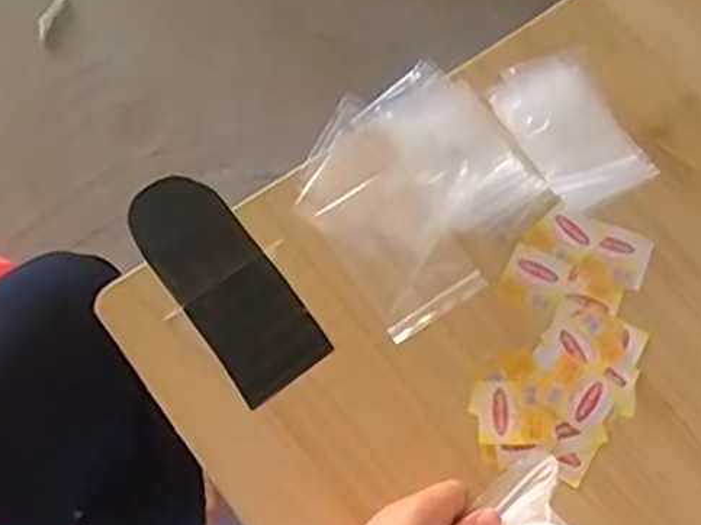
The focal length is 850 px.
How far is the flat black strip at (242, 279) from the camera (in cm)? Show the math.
Edges: (154, 183), (295, 382)
Actual size ~ 15.6 cm
Size in the image = sqrt((295 - 154)**2 + (382 - 183)**2) = 244 px
Distance = focal length * actual size / size in the image = 850 * 15.6 / 244 = 54.3 cm
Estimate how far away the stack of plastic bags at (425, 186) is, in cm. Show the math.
Edges: (347, 101), (484, 286)
Actual size ~ 15.3 cm
Size in the image = sqrt((484 - 347)**2 + (286 - 101)**2) = 230 px
Distance = focal length * actual size / size in the image = 850 * 15.3 / 230 = 56.5 cm
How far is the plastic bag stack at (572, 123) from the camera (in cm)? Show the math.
Edges: (518, 65), (612, 197)
Actual size ~ 11.1 cm
Size in the image = sqrt((612 - 518)**2 + (197 - 65)**2) = 162 px
Distance = focal length * actual size / size in the image = 850 * 11.1 / 162 = 58.2 cm
